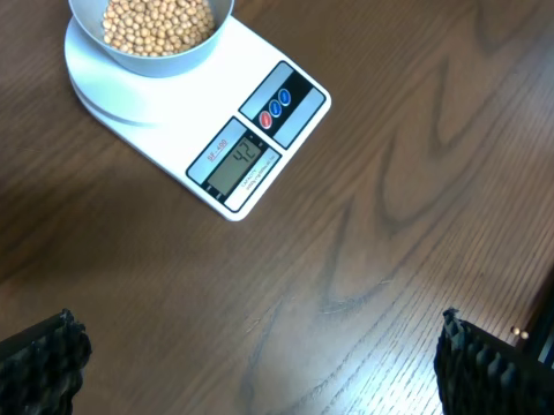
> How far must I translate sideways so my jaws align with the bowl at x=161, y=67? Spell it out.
left by three inches
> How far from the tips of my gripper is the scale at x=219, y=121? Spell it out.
ten inches
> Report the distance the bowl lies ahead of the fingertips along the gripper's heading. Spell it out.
nine inches
